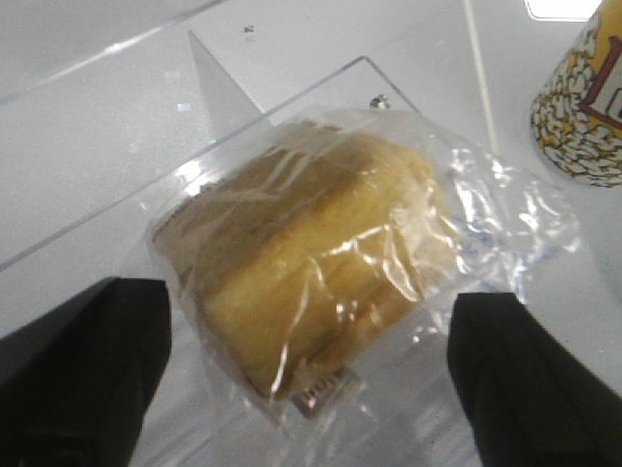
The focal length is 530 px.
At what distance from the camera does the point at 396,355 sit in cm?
30.3

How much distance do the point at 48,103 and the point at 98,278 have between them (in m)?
0.126

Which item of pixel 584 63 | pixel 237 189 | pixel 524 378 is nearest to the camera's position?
pixel 524 378

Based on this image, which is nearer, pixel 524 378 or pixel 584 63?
pixel 524 378

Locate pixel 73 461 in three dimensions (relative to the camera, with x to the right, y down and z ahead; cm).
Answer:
(-3.0, 2.8, 6.9)

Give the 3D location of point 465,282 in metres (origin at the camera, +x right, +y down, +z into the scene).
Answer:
(0.044, 0.014, 0.152)

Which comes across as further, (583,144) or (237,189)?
(583,144)

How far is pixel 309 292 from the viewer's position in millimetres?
131

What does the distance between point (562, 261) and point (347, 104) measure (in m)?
0.171

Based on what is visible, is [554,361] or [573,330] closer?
[554,361]

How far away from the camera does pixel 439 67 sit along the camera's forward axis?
0.381 m

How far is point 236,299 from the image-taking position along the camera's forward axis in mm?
129

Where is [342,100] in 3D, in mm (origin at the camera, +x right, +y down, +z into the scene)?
(22, -92, 363)

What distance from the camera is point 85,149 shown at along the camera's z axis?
33.0 centimetres

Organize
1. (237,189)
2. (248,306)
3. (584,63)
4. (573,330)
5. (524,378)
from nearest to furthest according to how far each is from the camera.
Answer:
(524,378) → (248,306) → (237,189) → (584,63) → (573,330)

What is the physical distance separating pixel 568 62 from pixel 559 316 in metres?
0.152

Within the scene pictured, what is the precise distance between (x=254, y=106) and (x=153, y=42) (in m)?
0.087

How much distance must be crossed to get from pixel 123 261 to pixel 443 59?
0.261m

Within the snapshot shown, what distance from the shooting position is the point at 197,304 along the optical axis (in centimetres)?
13.4

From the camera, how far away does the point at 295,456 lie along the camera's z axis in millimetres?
279

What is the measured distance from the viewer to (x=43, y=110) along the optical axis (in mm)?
338

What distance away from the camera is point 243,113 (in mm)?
352

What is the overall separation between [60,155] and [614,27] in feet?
1.047
